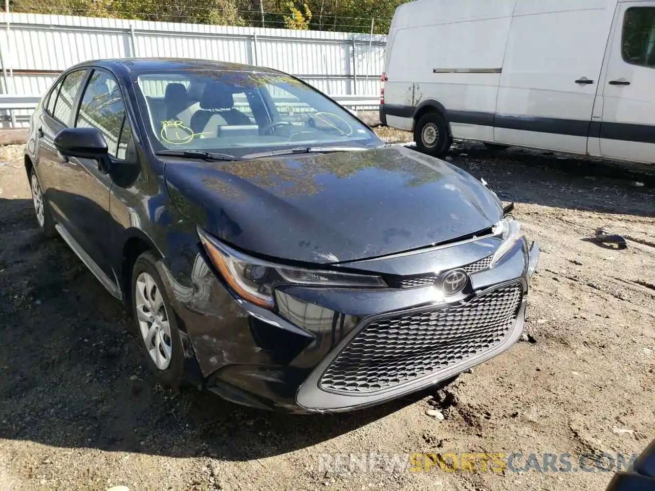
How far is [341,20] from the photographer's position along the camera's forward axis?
26.5 m

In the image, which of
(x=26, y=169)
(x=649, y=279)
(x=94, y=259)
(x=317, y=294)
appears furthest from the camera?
(x=26, y=169)

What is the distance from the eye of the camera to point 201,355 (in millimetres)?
2273

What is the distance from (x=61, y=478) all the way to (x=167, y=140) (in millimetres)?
1703

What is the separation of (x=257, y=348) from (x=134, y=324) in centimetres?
119

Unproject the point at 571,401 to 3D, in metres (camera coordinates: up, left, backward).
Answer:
(-0.79, -1.23, -2.72)

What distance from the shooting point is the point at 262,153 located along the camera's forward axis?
305 centimetres

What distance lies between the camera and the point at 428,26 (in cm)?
912

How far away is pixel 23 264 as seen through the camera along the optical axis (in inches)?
170

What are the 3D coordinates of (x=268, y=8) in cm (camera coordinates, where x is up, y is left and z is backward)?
(1231, 308, -2802)

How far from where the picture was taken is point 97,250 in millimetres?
3285

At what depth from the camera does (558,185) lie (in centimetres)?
725

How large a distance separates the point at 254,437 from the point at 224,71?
8.04ft

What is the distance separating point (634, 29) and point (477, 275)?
5971 mm

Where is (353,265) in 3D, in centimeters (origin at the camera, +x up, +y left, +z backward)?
(-8, -10, -214)

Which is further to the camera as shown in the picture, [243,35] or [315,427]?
[243,35]

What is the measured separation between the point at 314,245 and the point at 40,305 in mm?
2471

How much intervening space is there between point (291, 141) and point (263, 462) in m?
1.86

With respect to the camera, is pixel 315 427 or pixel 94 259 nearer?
pixel 315 427

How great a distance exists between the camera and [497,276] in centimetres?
240

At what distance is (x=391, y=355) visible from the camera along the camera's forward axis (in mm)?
2215

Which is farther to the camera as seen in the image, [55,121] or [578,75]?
[578,75]

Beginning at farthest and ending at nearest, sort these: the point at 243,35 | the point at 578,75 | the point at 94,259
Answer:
the point at 243,35 > the point at 578,75 > the point at 94,259
